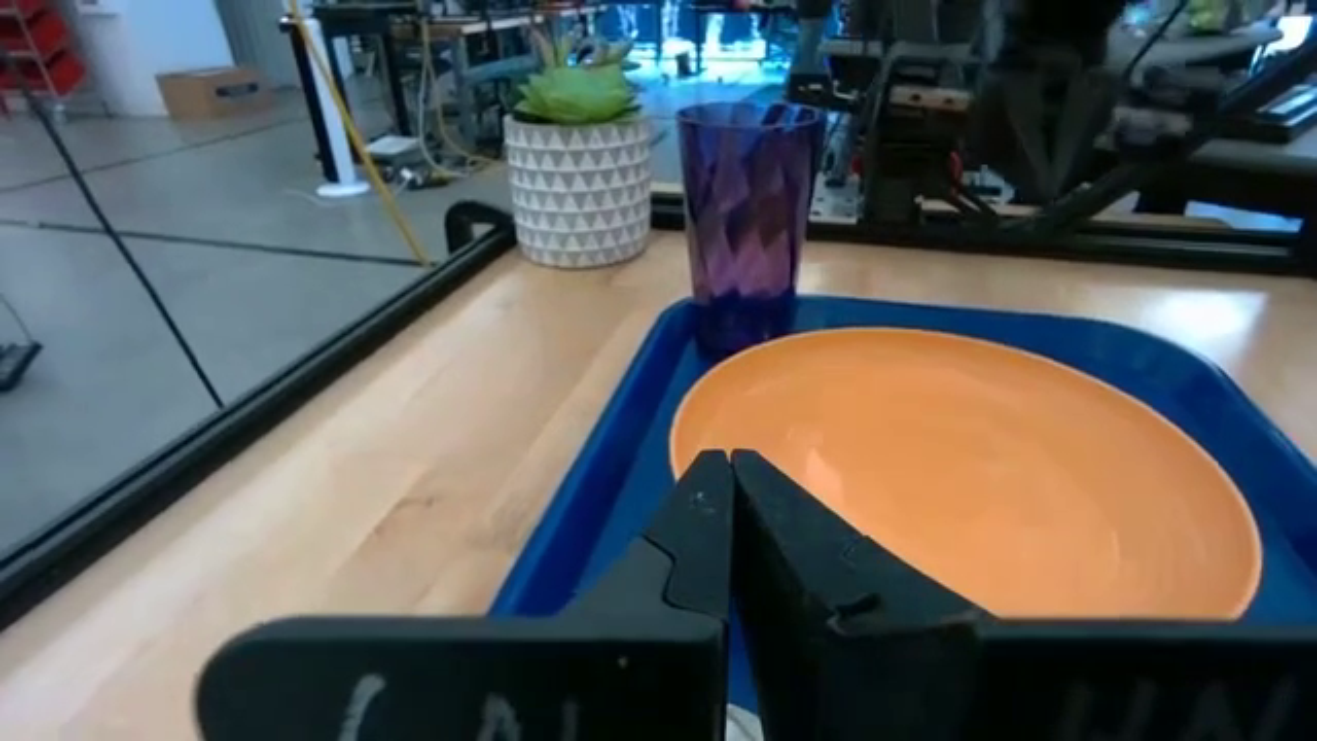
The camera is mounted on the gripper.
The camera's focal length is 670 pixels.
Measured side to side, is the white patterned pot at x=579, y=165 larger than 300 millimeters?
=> Nope
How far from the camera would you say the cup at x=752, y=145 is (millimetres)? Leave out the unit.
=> 386
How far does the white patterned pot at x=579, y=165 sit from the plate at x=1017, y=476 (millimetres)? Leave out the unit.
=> 417
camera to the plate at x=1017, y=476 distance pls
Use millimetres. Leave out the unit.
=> 340
